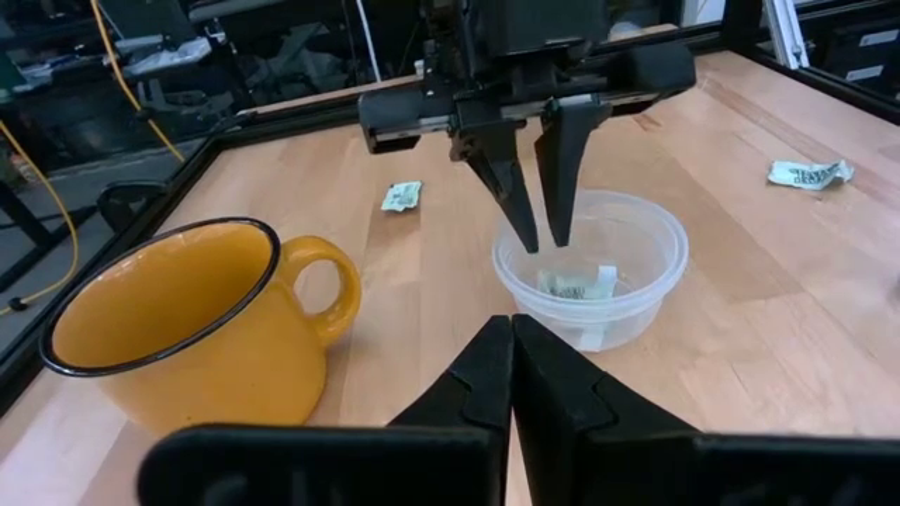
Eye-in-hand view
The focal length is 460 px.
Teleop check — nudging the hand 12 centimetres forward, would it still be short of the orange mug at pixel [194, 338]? nope
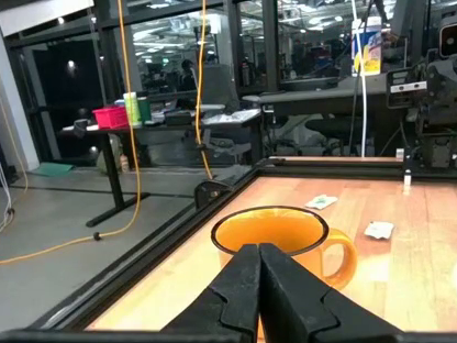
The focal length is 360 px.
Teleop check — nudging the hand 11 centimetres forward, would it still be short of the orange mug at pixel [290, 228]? yep
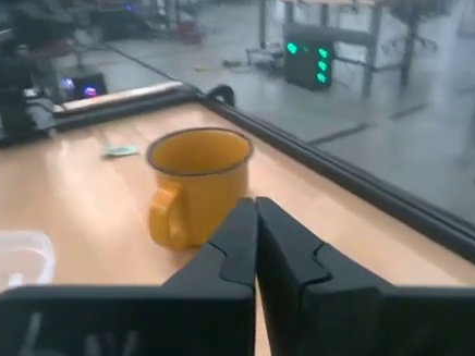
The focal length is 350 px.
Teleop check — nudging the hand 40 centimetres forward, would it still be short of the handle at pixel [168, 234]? nope
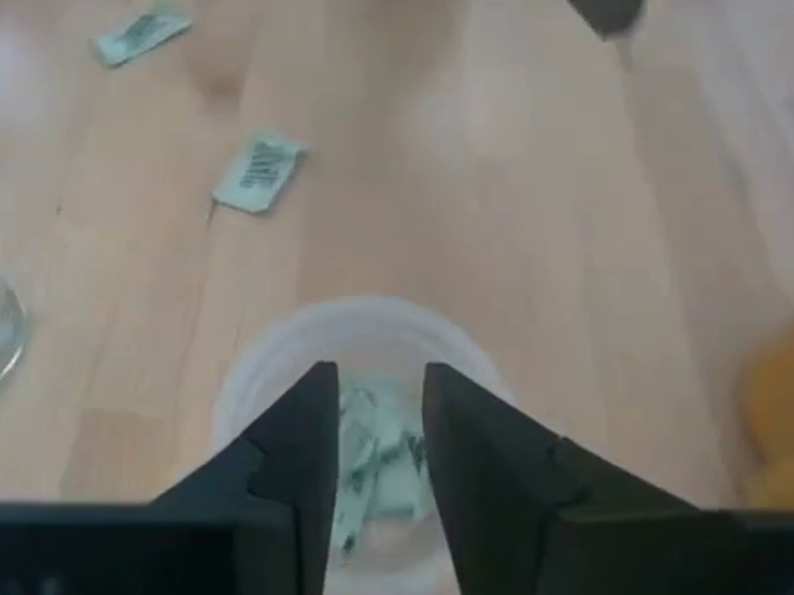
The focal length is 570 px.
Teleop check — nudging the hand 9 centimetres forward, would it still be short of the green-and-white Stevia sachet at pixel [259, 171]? yep
